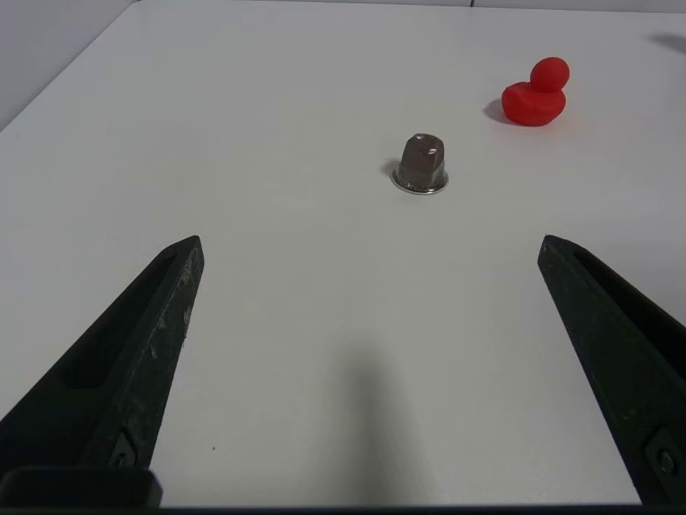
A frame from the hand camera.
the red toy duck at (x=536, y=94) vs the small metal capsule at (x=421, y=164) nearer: the small metal capsule
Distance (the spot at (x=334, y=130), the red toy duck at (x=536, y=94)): 17 cm
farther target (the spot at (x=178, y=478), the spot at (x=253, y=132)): the spot at (x=253, y=132)
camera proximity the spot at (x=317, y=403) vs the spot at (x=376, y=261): the spot at (x=317, y=403)
